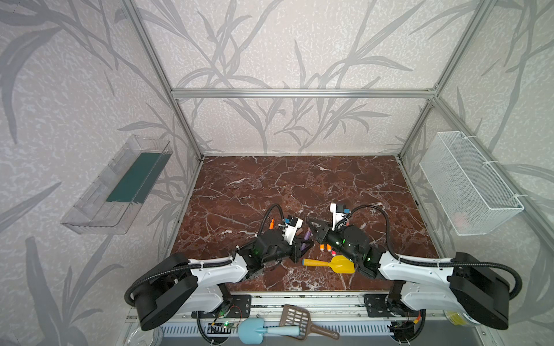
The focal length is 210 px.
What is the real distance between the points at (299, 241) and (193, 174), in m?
0.809
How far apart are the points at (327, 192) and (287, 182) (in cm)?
21.5
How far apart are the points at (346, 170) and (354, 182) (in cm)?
9.6
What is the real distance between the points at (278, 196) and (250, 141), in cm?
37.8
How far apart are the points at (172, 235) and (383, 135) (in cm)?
119.1
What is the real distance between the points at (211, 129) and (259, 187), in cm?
40.9
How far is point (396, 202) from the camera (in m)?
1.039
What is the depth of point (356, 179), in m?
1.127
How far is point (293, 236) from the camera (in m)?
0.713
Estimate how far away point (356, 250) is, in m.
0.619
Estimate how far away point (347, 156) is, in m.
1.240
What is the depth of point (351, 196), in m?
1.064
